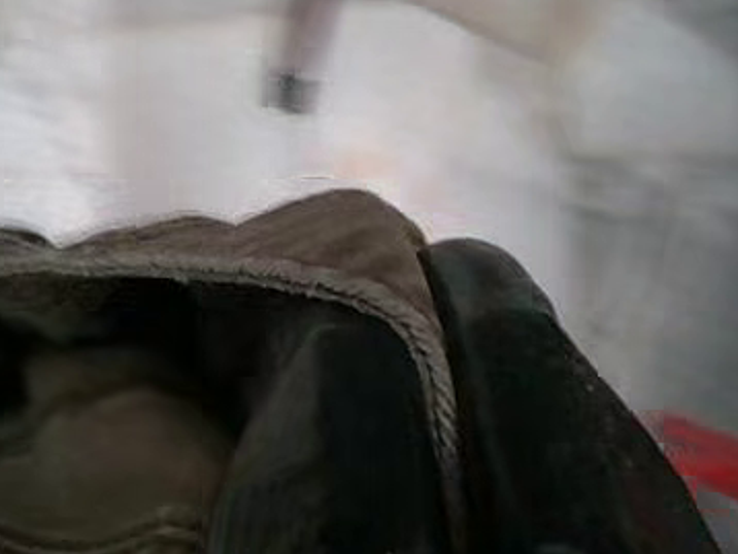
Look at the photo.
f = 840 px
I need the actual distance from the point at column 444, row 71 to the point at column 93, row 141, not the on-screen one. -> 0.306 m
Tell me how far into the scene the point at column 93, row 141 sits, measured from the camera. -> 0.605 m
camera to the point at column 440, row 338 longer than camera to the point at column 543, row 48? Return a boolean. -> false
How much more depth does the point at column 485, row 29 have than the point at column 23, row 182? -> 0.165 m
